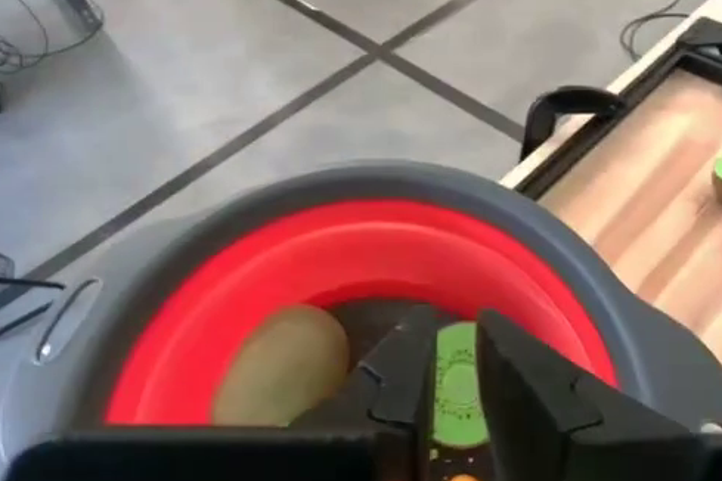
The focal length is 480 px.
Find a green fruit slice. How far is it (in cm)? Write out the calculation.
Location: (459, 431)
Edge pixels: (459, 323), (459, 447)
Span in pixels = 447 - 323 = 124 px
Physical span ~ 5.0 cm
Depth = focal length * physical span / span in pixels = 480 * 5.0 / 124 = 19.4 cm
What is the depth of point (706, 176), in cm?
48.0
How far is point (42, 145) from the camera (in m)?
1.94
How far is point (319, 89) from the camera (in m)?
2.01
